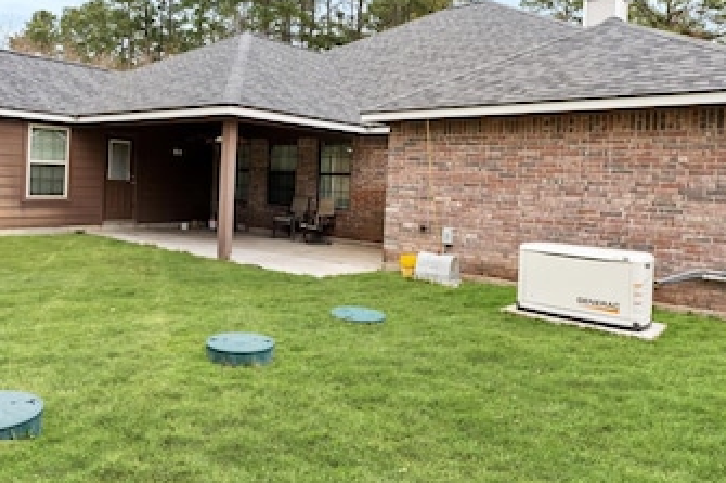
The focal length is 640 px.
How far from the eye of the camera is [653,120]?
24.4 feet

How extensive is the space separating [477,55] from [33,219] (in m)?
9.26

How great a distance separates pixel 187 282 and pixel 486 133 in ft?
13.8

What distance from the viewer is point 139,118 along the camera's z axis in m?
10.3

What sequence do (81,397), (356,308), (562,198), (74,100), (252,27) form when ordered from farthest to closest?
(252,27) > (74,100) > (562,198) > (356,308) > (81,397)

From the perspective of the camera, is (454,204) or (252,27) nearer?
(454,204)

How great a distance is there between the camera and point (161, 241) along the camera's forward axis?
1131 centimetres

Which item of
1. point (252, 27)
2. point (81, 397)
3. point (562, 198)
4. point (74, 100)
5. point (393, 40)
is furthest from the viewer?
point (252, 27)

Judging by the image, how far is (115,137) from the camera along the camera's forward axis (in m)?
12.6

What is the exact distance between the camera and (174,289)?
7.23 metres

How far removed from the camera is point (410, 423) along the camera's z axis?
4.00 metres

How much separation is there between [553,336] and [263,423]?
3.30 meters

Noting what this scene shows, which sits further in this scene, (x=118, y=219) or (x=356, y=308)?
(x=118, y=219)

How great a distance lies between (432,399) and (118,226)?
10281 mm

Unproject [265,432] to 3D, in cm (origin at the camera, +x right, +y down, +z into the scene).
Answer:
(-56, 104, 365)

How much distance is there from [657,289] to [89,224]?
9.90m

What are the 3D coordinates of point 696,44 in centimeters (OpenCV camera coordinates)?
(385, -238, 820)

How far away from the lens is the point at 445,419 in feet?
13.5

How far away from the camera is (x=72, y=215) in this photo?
12.1 meters

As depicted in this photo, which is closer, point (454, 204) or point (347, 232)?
point (454, 204)

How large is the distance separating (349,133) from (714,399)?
25.2 feet

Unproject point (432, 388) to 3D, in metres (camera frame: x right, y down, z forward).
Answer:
(0.42, 0.96, 4.61)

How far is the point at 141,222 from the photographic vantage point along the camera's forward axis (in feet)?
43.8
